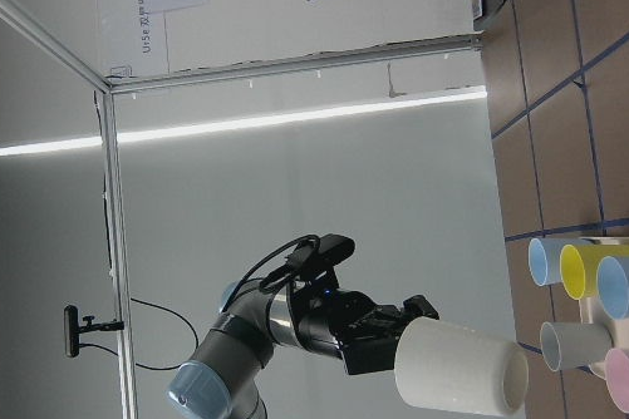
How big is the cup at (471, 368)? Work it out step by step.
Actual size ~ 10.9 cm
Edge pixels: (395, 359), (527, 375)
Apparent size = sqrt((527 - 395)**2 + (375 - 359)**2) = 133 px
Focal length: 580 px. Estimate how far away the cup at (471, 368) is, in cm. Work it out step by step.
Distance = focal length * actual size / apparent size = 580 * 10.9 / 133 = 47.5 cm
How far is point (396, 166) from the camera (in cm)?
228.8
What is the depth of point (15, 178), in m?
2.49
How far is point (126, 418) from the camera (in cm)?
135.5
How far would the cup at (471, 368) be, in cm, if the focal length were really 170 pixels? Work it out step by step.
Distance = focal length * actual size / apparent size = 170 * 10.9 / 133 = 13.9 cm
